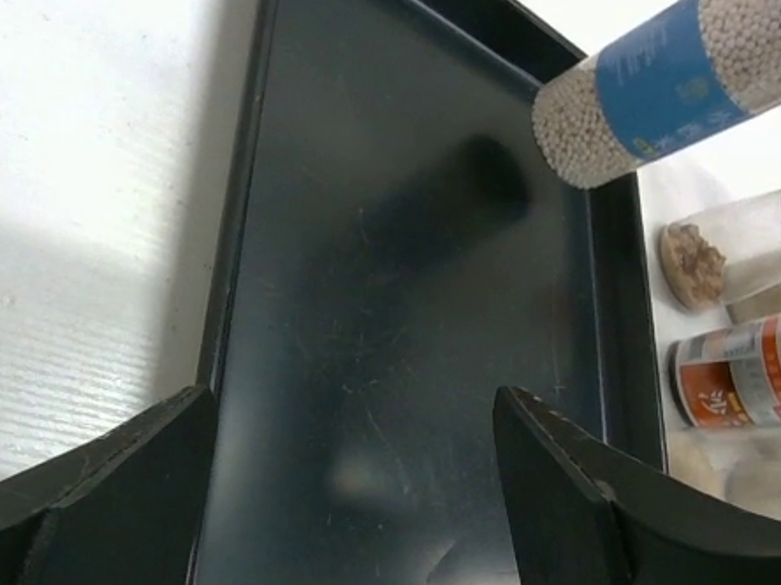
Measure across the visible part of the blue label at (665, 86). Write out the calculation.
Actual size: about 5.6 cm
Edge pixels: (641, 27), (689, 144)
Size in the image = sqrt((689 - 641)^2 + (144 - 27)^2) = 126 px
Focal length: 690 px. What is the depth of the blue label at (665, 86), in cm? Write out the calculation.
Depth = focal length * actual size / size in the image = 690 * 5.6 / 126 = 30.7 cm
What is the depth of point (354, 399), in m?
0.254
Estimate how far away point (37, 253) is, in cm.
19.9
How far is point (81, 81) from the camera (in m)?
0.222
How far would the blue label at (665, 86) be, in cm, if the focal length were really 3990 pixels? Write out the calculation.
Depth = focal length * actual size / size in the image = 3990 * 5.6 / 126 = 177.3 cm
